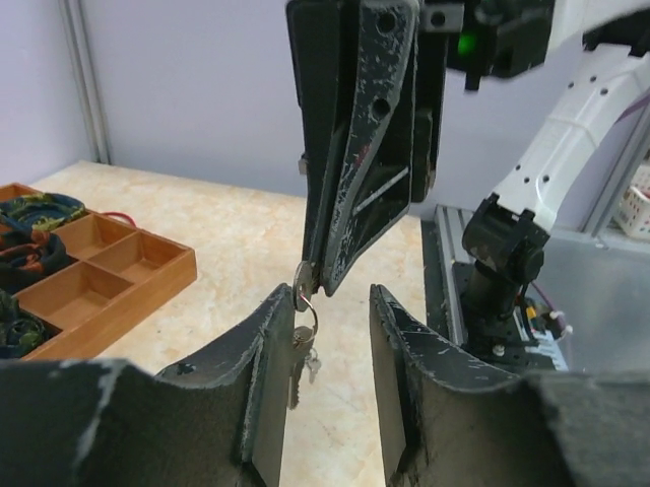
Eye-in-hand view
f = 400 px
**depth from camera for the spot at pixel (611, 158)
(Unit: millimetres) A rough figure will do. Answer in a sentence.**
The camera is 701 mm from the spot at pixel (611, 158).

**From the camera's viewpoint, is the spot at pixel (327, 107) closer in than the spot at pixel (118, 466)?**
no

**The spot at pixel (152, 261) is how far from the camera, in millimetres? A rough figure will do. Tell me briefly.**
Depth: 536 mm.

